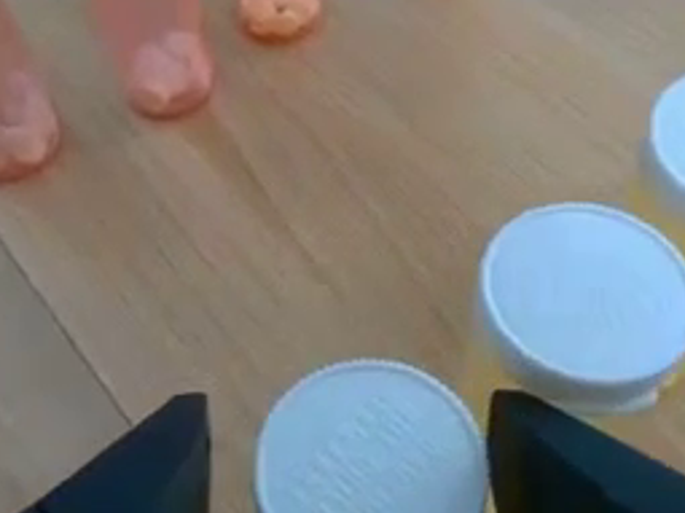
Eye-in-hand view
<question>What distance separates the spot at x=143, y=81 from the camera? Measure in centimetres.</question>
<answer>19.6</answer>
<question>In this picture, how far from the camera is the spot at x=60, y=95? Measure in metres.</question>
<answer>0.209</answer>
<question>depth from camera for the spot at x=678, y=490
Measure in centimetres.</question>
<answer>8.0</answer>
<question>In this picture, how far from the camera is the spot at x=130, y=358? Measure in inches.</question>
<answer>6.7</answer>
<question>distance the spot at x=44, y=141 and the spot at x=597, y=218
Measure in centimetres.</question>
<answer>13.0</answer>
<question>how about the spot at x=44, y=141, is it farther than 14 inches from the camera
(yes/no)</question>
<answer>No.</answer>
